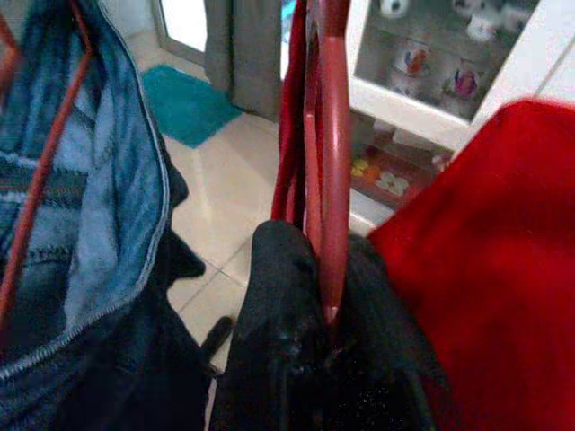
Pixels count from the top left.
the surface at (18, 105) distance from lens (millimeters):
234
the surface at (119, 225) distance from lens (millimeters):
183
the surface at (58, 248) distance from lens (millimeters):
208
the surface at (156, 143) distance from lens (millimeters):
197
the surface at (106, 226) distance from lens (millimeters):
184
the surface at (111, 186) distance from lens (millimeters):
199
